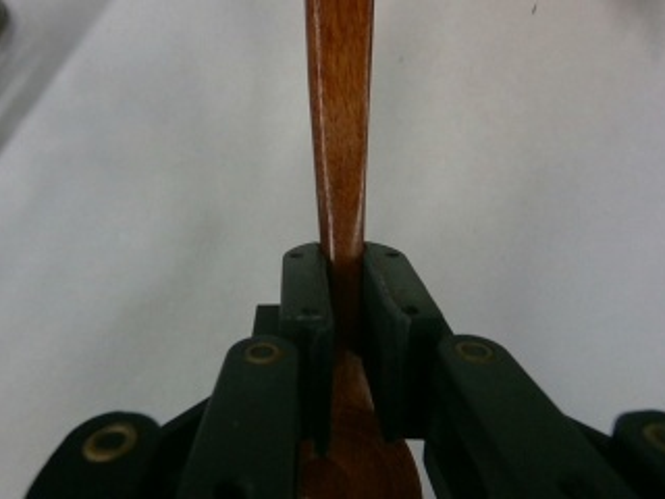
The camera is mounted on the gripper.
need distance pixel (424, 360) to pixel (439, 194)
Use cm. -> About 9.6 cm apart.
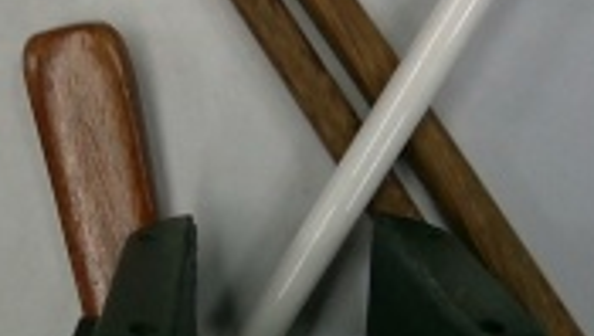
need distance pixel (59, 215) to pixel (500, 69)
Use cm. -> About 7.0 cm apart.
